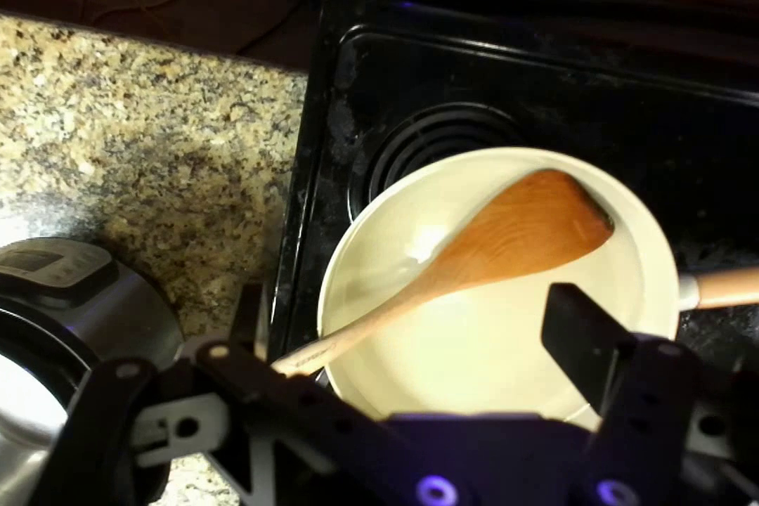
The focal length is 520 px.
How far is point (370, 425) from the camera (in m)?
0.085
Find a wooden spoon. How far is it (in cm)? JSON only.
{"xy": [542, 225], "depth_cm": 42.7}
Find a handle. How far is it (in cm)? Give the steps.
Pixel: (726, 287)
Opposite edges: (719, 271), (722, 306)
Size in the image = sqrt((722 - 719)^2 + (306 - 271)^2) = 35 px
True size ≈ 2.9 cm
Distance = focal length * true size / size in the image = 520 * 2.9 / 35 = 43.1 cm
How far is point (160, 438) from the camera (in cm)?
11.3
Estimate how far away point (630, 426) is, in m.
0.084
